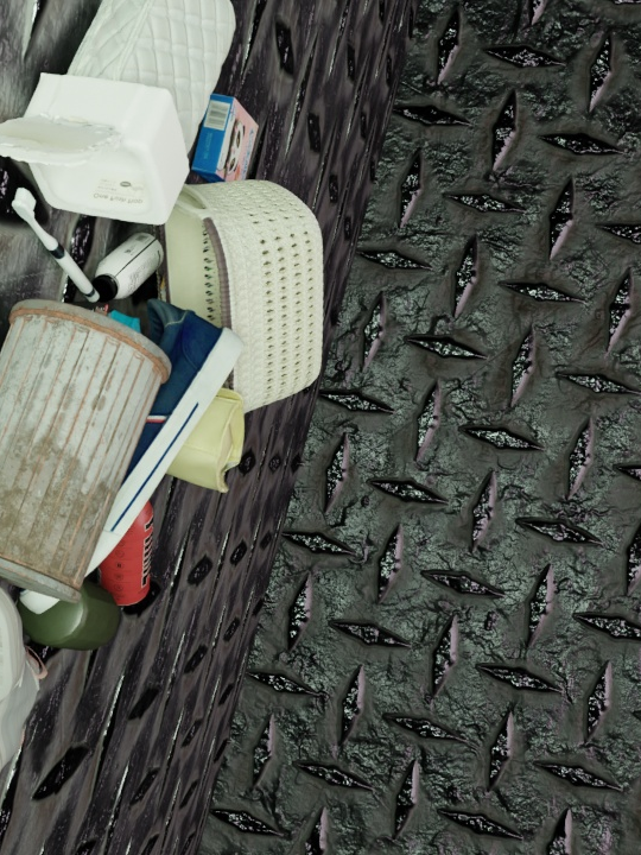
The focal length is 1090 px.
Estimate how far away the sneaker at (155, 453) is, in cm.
92.6
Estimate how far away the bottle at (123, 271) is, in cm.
102.0
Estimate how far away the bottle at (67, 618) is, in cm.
111.7
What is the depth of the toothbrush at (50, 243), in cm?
87.9
